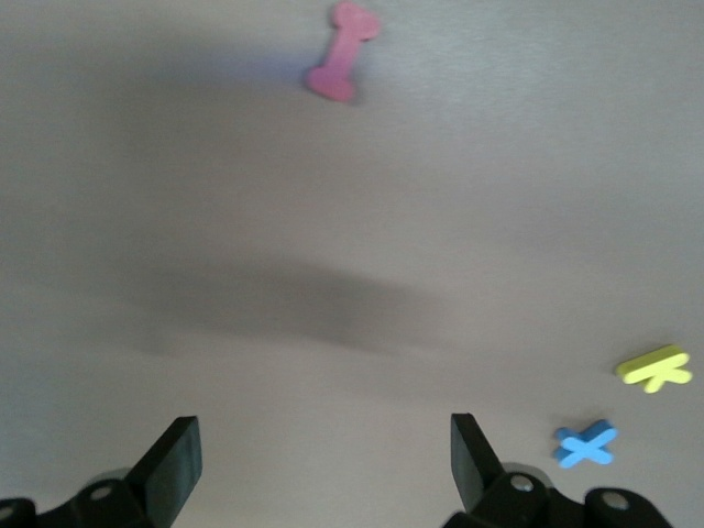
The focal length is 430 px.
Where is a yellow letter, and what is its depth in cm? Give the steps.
Pixel: (655, 369)
Edge pixels: (648, 352), (659, 390)
Size in the image = sqrt((659 - 648)**2 + (390 - 352)**2) = 40 px
True size ~ 2.2 cm
Depth = focal length * true size / size in the image = 430 * 2.2 / 40 = 23.7 cm
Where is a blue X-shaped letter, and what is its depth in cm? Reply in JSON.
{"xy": [585, 443], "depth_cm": 24.3}
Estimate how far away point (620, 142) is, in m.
0.18
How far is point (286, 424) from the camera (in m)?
0.23
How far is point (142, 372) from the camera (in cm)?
21.3
